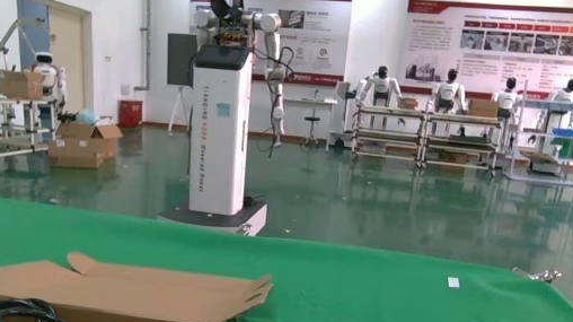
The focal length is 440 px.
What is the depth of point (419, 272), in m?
0.724
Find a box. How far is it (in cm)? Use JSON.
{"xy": [482, 107], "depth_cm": 582.6}
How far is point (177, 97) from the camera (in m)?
6.923
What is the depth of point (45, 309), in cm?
43.4
